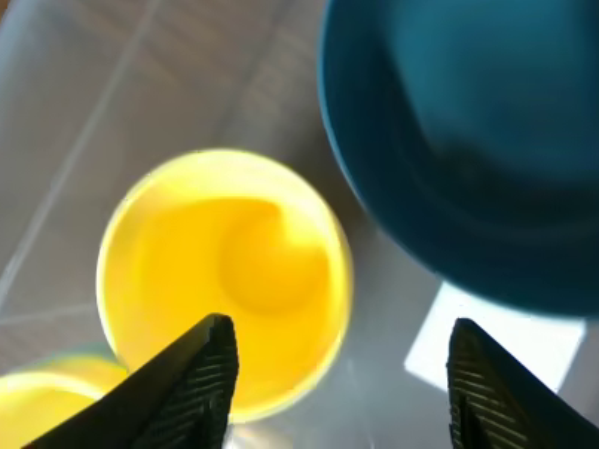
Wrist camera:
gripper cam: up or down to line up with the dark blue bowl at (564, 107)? up
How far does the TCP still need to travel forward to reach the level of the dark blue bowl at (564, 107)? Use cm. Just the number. 14.1
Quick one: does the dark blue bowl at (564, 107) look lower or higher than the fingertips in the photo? higher
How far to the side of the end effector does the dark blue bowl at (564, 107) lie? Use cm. right: 10.2
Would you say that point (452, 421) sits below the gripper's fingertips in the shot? yes
